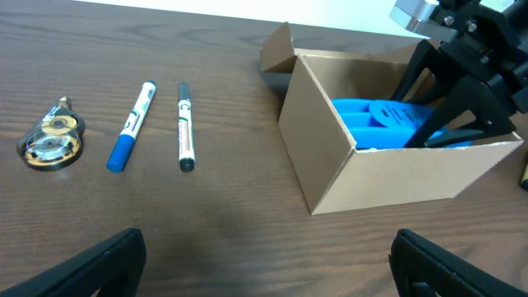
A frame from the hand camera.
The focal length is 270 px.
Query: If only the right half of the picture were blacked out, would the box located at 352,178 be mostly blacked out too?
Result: yes
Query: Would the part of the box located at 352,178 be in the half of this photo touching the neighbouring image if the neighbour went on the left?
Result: no
